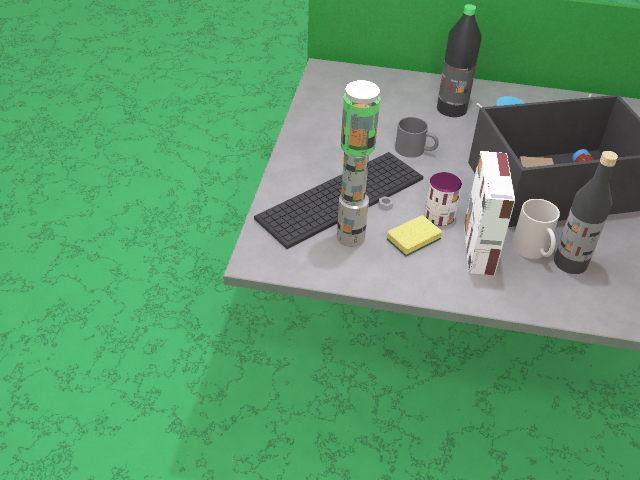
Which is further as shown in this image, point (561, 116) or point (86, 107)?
point (86, 107)

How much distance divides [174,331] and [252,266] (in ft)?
2.52

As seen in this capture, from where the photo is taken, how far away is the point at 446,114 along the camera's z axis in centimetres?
213.0

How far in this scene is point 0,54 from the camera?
3.53m

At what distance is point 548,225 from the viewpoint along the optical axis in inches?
64.76

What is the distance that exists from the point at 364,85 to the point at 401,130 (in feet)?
1.57

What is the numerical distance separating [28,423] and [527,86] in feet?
5.72

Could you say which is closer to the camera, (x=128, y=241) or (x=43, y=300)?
(x=43, y=300)

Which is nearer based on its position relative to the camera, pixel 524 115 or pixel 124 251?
pixel 524 115

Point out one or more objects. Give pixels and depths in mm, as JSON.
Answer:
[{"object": "mug", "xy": [413, 137], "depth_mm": 1938}]

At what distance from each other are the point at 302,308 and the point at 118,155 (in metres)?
1.09

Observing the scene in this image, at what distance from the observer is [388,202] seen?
183.2 cm

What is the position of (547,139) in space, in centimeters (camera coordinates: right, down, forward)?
(59.7, -26.4, 196.6)

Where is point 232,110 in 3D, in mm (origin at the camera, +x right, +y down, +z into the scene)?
(-380, -562, 3252)

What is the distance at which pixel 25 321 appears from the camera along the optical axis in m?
2.34

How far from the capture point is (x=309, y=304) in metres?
2.44

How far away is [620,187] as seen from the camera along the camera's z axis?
5.838 ft

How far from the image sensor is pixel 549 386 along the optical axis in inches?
87.69
